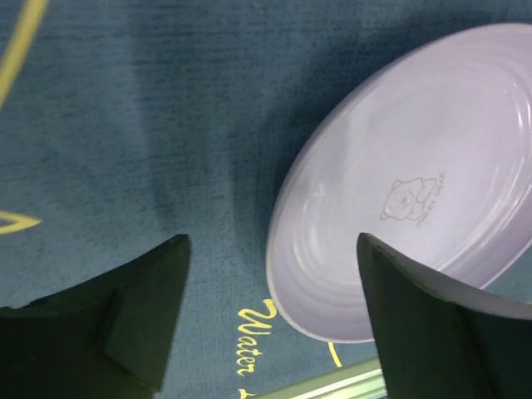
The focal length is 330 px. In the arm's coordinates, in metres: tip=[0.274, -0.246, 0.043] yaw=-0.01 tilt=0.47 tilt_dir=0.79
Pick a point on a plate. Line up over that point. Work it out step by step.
Plate: at (418, 164)
Going straight down, the gripper lands at: (272, 241)
Gap right in the image ≈ 0.092 m
Gap up in the image ≈ 0.017 m
Image right, in the arm's axes = (cos(yaw), sin(yaw)) = (cos(-0.01), sin(-0.01)) = (1.000, -0.010)
Image up, in the arm's axes = (-sin(yaw), cos(yaw)) = (0.010, 1.000)
Move = gap right × image right + gap up × image up = 0.092 × (1.000, -0.010) + 0.017 × (0.010, 1.000) = (0.092, 0.016) m
New position = tip + move = (0.274, -0.246) + (0.092, 0.016) = (0.366, -0.230) m
Length of the move = √(0.092² + 0.016²) = 0.093 m
Already lined up (within 0.02 m)? 0.093 ≥ 0.02, so no
